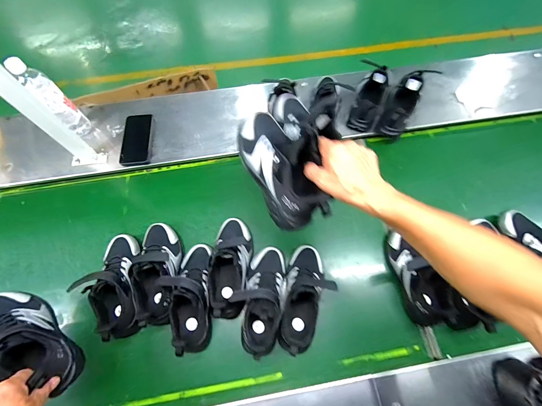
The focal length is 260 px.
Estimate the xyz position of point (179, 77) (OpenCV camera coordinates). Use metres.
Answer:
(-0.399, -0.546, 1.140)

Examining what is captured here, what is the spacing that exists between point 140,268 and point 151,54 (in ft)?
6.863

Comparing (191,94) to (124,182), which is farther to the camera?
(191,94)

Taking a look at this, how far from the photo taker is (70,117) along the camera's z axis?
26.88 inches

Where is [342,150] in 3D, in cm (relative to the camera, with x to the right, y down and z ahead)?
(9.9, -7.3, 36.7)

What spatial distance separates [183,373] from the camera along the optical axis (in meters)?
0.562

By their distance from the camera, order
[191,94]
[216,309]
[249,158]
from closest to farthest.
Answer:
1. [249,158]
2. [216,309]
3. [191,94]

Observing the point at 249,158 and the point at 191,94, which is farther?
the point at 191,94

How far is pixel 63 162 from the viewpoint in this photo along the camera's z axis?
2.348 ft

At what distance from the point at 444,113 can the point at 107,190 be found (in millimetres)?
1045

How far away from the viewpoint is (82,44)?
1893 millimetres

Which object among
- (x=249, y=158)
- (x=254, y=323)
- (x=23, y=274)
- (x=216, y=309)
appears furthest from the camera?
(x=23, y=274)

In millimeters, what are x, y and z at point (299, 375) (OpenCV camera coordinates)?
(64, 384, 583)

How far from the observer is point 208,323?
55.7cm

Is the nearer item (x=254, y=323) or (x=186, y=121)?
(x=254, y=323)

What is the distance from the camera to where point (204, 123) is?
0.776m

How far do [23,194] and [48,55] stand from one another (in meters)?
1.694

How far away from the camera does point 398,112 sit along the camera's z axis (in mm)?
649

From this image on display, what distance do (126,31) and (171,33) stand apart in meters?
0.336

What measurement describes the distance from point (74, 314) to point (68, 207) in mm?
276

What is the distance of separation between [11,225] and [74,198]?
17.7 centimetres

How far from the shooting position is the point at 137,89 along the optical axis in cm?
113.0

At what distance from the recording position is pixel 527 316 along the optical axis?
271 millimetres
